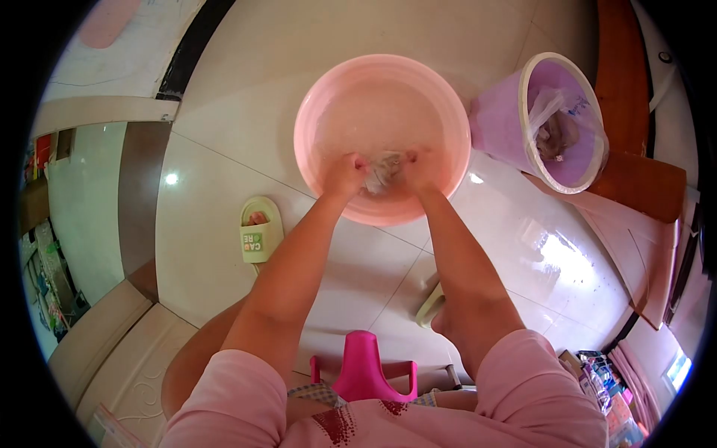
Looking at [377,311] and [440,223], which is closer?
[440,223]

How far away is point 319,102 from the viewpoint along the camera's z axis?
1.217 ft

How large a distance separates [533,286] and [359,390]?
696 millimetres

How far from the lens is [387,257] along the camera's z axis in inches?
22.50

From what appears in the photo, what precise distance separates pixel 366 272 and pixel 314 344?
349mm

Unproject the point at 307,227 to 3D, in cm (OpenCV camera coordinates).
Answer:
(-8.4, 0.5, 30.4)

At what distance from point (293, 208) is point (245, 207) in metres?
0.122

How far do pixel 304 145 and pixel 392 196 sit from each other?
0.206 m

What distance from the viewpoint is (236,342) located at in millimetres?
190

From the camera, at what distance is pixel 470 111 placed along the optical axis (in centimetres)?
45.8

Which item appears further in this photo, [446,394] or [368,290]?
[368,290]

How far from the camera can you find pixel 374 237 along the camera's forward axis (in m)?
0.563

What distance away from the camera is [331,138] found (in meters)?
0.438

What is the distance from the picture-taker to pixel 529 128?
22.7 centimetres

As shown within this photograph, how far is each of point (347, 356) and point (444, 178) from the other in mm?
528

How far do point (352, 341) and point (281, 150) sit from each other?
0.559 m

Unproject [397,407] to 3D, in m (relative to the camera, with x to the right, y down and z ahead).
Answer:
(0.031, 0.205, 0.195)

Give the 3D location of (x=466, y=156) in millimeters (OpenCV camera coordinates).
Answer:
(182, -127, 393)

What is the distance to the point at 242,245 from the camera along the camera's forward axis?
0.478 metres

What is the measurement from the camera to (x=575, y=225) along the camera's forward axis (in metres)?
0.536
